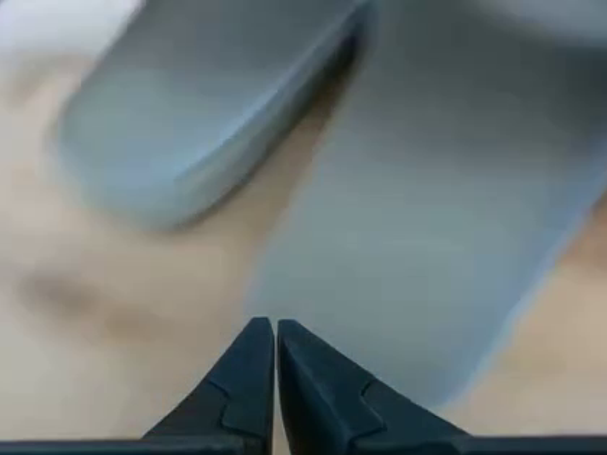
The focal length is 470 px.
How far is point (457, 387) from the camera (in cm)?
14.5
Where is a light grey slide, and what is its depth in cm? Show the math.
Pixel: (505, 94)
Endpoints: (348, 91), (583, 219)
Apparent size = sqrt((583 - 348)**2 + (219 - 91)**2) = 268 px
True size ~ 8.7 cm
Distance = focal length * true size / apparent size = 470 * 8.7 / 268 = 15.3 cm
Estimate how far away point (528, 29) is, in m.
0.17
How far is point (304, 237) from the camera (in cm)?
16.0
